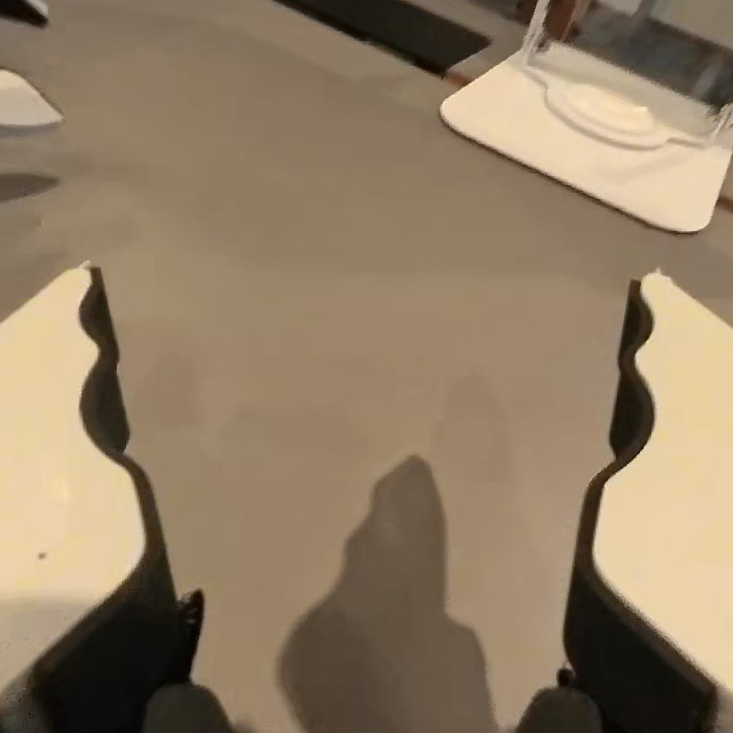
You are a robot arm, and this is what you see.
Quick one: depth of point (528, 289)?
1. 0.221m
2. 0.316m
2. 0.316m
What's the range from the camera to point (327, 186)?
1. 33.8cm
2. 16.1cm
1. 33.8cm
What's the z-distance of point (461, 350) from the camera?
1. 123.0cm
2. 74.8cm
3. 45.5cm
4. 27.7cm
4. 27.7cm
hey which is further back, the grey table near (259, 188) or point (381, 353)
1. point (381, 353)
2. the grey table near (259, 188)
2. the grey table near (259, 188)
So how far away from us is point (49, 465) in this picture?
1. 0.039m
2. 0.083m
2. 0.083m
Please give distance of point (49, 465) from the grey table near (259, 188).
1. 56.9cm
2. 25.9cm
2. 25.9cm
